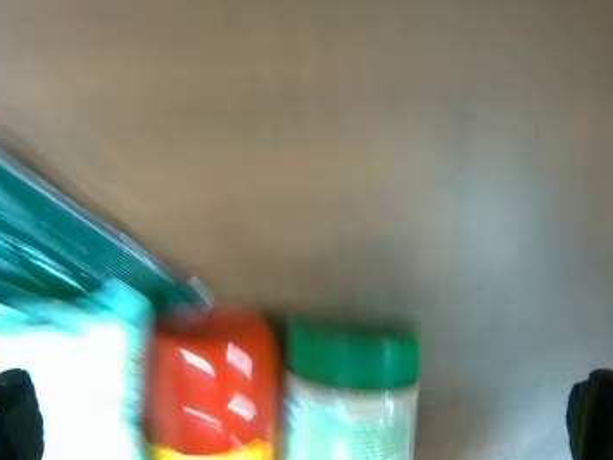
(1) Seen from my wrist camera, is the green-capped jar @ [351, 402] above or below my line, and how far? (in millimetres) Just the number. Count down as positive.
Solution: 119
(2) Say whether the arm needs to shift left or right to align with the green-capped jar @ [351, 402].
Solution: right
(3) How much more forward travel do the fingers need to be level with the green-capped jar @ [351, 402]? (in millimetres) Just the number.
Solution: 116
